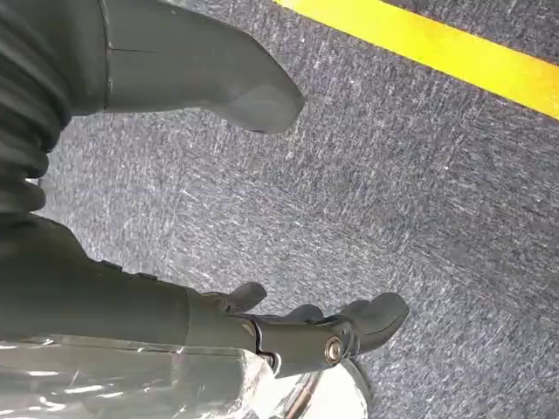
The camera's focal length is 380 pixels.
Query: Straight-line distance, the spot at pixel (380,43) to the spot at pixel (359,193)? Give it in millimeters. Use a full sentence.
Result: Measured point to point, the spot at pixel (380,43) and the spot at pixel (359,193) are 260 mm apart.
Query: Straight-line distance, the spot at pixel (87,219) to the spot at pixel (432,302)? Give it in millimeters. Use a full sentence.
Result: Measured point to point, the spot at pixel (87,219) and the spot at pixel (432,302) are 1013 mm apart.
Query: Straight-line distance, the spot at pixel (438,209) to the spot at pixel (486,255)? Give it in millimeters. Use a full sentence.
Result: Measured point to point, the spot at pixel (438,209) and the spot at pixel (486,255) are 113 mm apart.
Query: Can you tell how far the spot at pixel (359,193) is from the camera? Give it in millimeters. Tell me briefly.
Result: The depth of the spot at pixel (359,193) is 703 mm.
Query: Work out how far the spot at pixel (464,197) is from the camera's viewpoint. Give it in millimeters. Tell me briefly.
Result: The depth of the spot at pixel (464,197) is 610 mm.
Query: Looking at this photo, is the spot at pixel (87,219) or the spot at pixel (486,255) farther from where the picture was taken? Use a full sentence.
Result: Of the spot at pixel (87,219) and the spot at pixel (486,255), the more remote from the camera is the spot at pixel (87,219).
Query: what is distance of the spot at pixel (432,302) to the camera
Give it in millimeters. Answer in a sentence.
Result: The camera's distance to the spot at pixel (432,302) comes out to 699 mm.
